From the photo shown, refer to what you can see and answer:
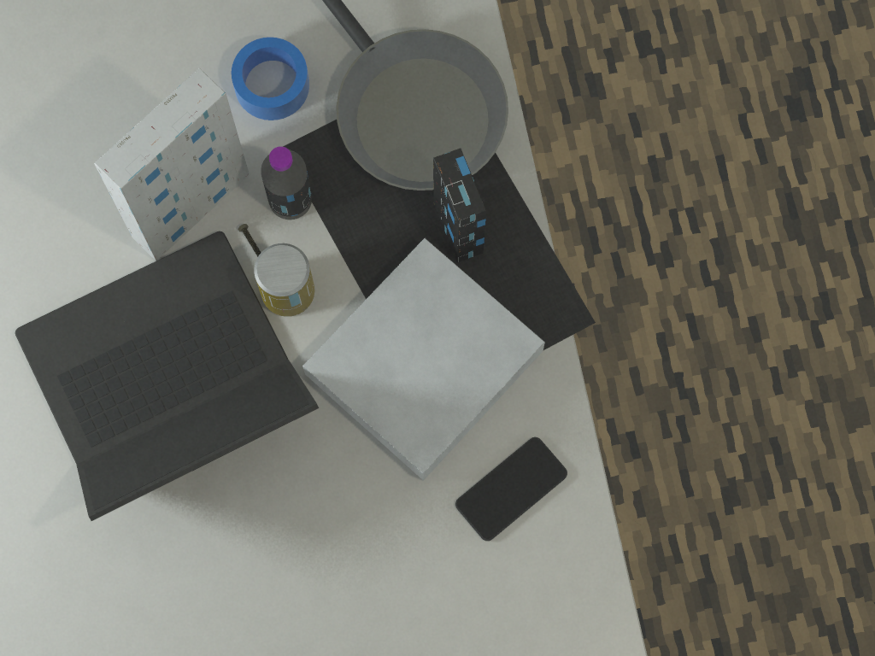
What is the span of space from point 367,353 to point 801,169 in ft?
4.31

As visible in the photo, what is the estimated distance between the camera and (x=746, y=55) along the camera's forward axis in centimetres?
362.8

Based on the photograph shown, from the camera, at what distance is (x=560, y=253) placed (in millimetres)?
3527

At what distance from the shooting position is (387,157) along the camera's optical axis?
2.68 m

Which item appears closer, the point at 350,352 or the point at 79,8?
the point at 350,352

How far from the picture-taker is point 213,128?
244.3cm

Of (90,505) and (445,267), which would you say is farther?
(445,267)

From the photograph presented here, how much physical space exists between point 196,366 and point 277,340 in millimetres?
114

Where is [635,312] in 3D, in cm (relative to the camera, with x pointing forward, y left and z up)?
(349.8, -36.3, 2.9)

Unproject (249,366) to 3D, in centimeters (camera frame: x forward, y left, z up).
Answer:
(259.7, 25.6, -5.3)

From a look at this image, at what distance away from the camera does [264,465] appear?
257.5cm

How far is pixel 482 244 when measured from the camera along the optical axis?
260.8 centimetres

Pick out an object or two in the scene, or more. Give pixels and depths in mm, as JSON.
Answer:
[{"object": "pan", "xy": [417, 102], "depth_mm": 2703}]

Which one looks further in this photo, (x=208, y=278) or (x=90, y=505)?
(x=208, y=278)

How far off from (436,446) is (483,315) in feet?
0.62

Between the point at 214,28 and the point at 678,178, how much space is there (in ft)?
3.73

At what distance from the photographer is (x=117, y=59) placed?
272.7cm

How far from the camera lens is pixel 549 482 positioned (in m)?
2.56
